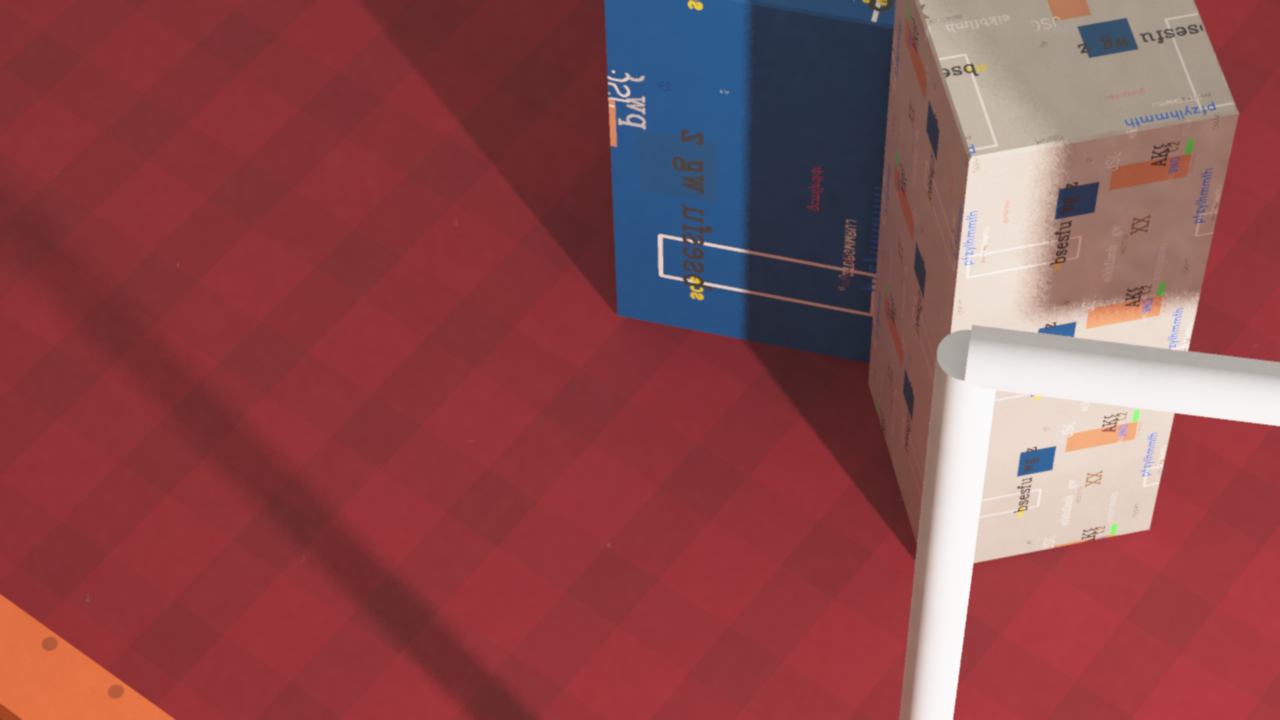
Would the spot at 840,211 be more than 50 in from the camera in this shot? Yes or no? -> No.
How far is the box near 1045,232 from the spot at 146,537? -> About 12.1 in.
Report the point-to-point distance between the spot at 302,464 and the spot at 840,211. -> About 7.3 in.
